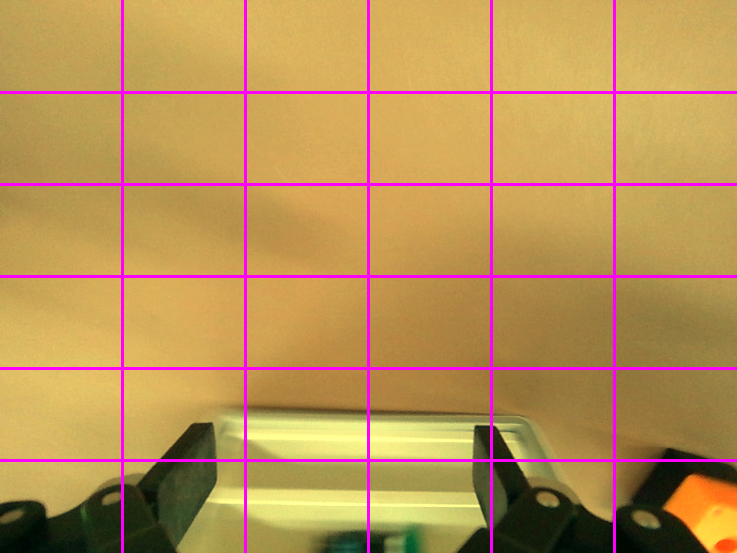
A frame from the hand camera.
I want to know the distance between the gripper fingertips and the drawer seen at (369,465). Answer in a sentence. From the end effector fingertips to the drawer seen at (369,465) it is 0.262 m.
